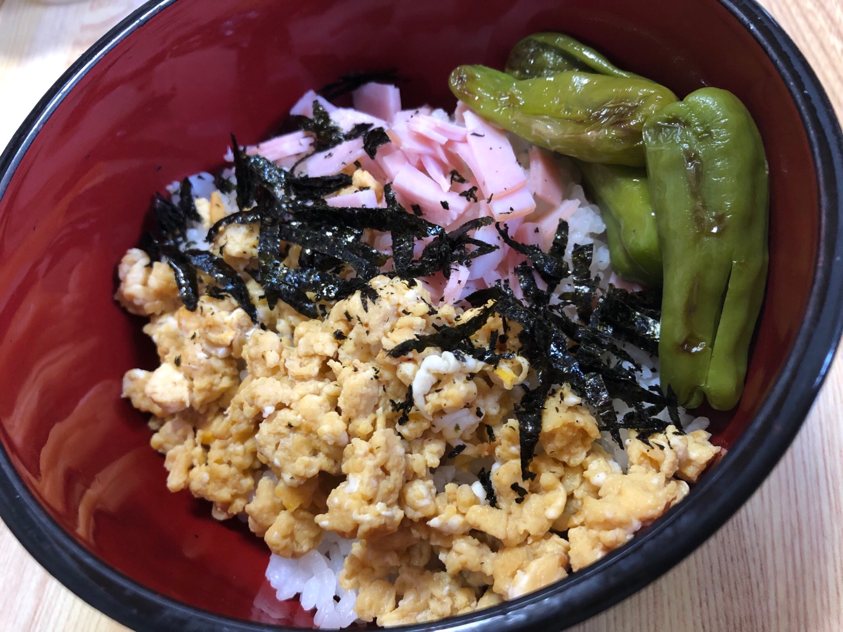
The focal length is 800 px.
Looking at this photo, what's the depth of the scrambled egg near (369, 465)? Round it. 13 cm
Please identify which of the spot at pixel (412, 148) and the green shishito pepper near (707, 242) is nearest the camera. The green shishito pepper near (707, 242)
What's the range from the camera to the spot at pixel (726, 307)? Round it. 14 cm
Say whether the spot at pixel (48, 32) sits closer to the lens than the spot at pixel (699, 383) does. No
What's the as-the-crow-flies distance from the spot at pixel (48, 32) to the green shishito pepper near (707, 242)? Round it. 17 cm
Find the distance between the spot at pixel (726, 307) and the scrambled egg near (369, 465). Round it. 7 cm
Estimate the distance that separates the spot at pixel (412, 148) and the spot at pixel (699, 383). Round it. 8 cm
